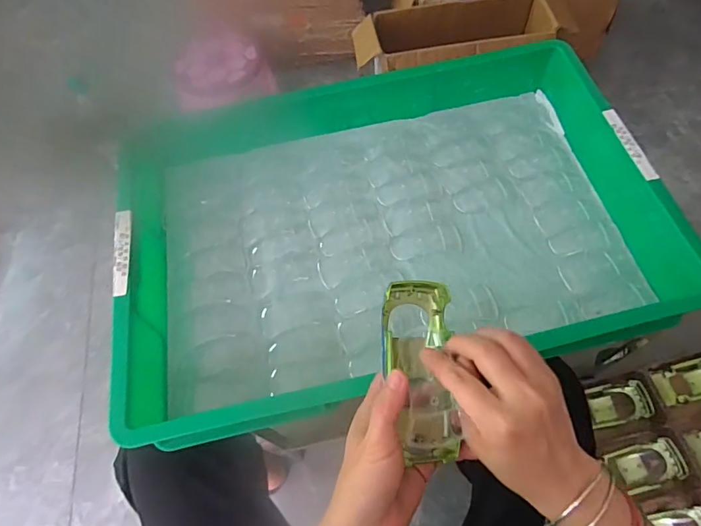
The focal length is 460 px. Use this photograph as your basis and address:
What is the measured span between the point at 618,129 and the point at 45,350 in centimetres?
117.4

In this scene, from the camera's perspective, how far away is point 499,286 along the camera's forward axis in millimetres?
495

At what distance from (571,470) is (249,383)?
0.305 meters

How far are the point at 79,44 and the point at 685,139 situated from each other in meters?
1.888

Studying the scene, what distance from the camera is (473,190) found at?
553mm

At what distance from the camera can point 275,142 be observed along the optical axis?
0.598 metres

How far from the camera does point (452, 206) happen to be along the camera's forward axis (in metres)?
0.547

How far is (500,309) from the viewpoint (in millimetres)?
481

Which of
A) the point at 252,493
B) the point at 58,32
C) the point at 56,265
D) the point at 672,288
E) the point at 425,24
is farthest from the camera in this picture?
the point at 58,32

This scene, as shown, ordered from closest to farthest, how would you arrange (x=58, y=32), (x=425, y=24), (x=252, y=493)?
1. (x=252, y=493)
2. (x=425, y=24)
3. (x=58, y=32)

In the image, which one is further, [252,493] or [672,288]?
[252,493]

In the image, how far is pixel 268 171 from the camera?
589mm

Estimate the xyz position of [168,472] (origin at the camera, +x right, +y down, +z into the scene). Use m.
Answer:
(-0.190, 0.220, 0.483)

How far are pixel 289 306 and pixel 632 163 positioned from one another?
0.397 m

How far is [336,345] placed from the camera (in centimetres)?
48.1

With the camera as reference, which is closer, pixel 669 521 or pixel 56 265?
pixel 669 521

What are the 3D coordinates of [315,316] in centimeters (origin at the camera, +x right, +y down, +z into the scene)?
(-3.7, 5.8, 49.8)

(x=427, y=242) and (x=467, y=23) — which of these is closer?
(x=427, y=242)

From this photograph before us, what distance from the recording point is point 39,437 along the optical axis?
0.950 metres

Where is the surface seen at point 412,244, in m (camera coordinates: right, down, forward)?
(0.072, -0.022, 0.525)

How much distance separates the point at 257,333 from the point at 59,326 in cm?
81.5

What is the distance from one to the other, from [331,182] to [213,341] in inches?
9.30

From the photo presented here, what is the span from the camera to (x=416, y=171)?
1.855 ft
